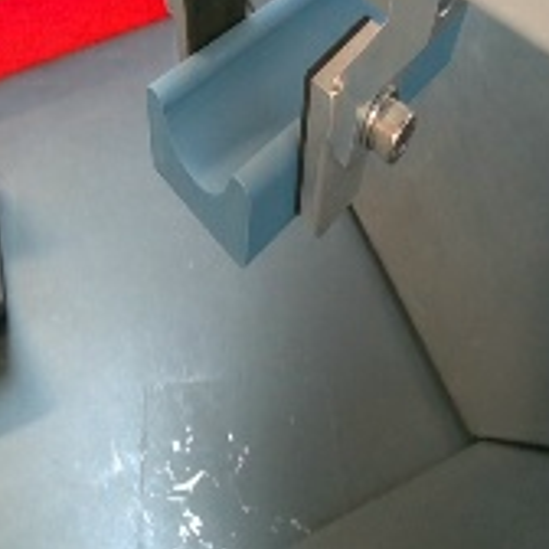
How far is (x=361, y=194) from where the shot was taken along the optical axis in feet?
1.008

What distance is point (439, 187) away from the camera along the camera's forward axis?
10.77 inches

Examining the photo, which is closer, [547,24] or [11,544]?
[547,24]

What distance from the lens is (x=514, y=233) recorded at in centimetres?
24.5

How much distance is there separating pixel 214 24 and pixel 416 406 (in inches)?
7.14

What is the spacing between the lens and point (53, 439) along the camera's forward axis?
24.7 cm

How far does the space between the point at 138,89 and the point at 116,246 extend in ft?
0.351

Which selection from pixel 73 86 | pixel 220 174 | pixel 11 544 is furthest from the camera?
pixel 73 86

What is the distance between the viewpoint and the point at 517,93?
0.251 m

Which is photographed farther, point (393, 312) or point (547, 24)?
point (393, 312)

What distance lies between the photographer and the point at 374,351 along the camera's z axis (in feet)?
0.910

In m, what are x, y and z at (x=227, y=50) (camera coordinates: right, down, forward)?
(-0.014, -0.049, 0.145)

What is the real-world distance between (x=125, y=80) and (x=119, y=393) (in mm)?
188

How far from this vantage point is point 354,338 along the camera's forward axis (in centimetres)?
28.0

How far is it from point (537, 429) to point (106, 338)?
0.692 feet

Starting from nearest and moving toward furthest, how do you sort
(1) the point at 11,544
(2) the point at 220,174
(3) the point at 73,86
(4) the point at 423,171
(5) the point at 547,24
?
(5) the point at 547,24 < (2) the point at 220,174 < (1) the point at 11,544 < (4) the point at 423,171 < (3) the point at 73,86

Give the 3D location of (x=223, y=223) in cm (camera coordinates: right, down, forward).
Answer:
(-1.3, -1.0, 13.3)

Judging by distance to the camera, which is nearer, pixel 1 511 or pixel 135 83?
pixel 1 511

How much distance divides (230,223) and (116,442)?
0.152 metres

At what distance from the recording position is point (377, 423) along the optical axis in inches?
10.24

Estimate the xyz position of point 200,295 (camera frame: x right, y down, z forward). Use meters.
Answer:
(-0.042, 0.009, 0.287)

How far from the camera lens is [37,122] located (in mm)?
341

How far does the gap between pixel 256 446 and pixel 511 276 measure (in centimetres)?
13.5
